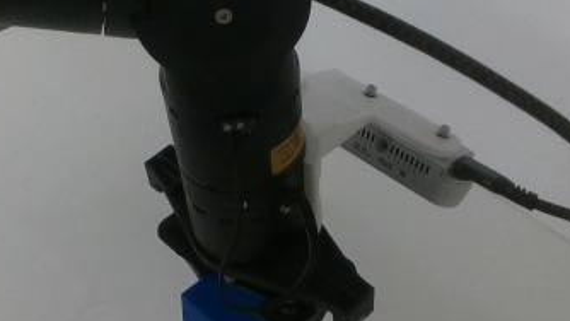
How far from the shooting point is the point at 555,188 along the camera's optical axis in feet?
2.235

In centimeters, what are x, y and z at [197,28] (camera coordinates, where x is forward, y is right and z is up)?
(23.7, -2.7, 4.0)

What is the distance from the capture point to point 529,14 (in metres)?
0.627

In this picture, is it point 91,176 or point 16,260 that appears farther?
point 91,176

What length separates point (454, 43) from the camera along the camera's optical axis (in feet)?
2.251

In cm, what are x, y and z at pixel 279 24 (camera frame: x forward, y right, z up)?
(24.2, -0.2, 4.2)

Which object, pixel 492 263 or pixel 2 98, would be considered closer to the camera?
pixel 492 263

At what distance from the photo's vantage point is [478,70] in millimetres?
261

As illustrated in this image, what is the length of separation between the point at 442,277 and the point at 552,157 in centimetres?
14.3

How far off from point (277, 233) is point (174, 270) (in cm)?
29.4

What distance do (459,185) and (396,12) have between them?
15.71 inches

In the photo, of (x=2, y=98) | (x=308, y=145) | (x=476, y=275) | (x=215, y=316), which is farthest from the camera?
(x=2, y=98)

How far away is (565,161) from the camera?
2.174ft

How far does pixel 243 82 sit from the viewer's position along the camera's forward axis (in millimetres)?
255

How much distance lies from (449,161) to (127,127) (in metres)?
0.442

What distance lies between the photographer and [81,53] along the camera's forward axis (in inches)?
31.58

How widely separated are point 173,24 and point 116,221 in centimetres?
42.0

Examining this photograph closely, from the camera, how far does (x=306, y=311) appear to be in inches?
14.35

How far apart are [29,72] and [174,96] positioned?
21.57 inches

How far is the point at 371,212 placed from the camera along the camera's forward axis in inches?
26.73

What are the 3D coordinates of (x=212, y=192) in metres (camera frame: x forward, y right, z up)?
(0.302, -0.029, -0.012)

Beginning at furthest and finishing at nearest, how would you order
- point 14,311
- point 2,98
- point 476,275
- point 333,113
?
point 2,98 > point 476,275 > point 14,311 > point 333,113

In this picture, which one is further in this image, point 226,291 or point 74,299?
point 74,299
